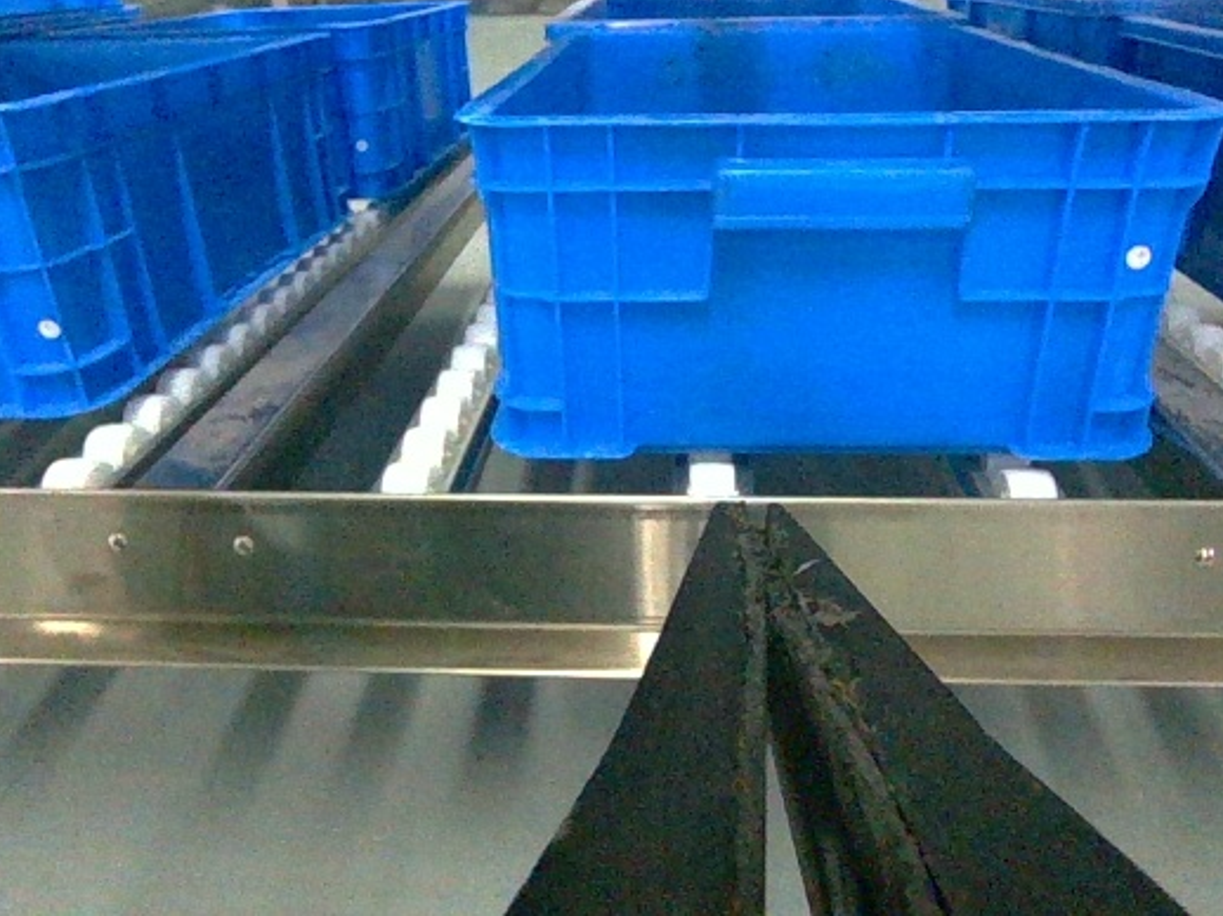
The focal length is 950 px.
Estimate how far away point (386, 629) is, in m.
0.424
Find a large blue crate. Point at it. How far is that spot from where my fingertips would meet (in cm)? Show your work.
Where the fingertips would meet: pixel (726, 582), depth: about 10.1 cm
Large blue crate: pixel (846, 232), depth: about 39.9 cm
Ahead = object depth - fingertip depth = 39.9 - 10.1 = 29.8 cm
Right of the fingertips: about 7.7 cm
Down from the fingertips: about -8.0 cm
Straight-line distance = sqrt(ahead^2 + right^2 + down^2) = sqrt(29.8^2 + 7.7^2 + (-8.0)^2) = 31.8 cm
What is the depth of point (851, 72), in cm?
78.0
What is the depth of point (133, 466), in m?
0.502
